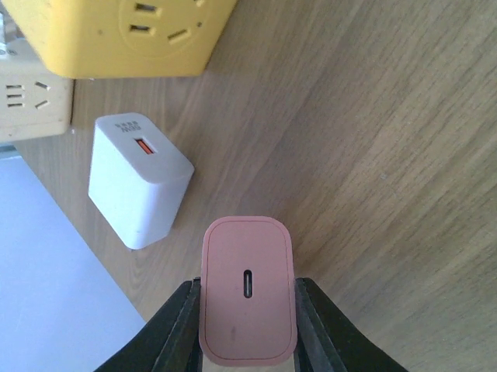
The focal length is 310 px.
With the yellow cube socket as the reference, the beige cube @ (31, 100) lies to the left in the picture.
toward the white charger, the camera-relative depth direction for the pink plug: farther
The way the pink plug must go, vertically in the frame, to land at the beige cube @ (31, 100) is up.
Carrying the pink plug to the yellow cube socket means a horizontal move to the left in the frame.
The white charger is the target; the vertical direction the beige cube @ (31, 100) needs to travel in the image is down.
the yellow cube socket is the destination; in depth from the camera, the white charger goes closer
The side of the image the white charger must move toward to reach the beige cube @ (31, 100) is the left.
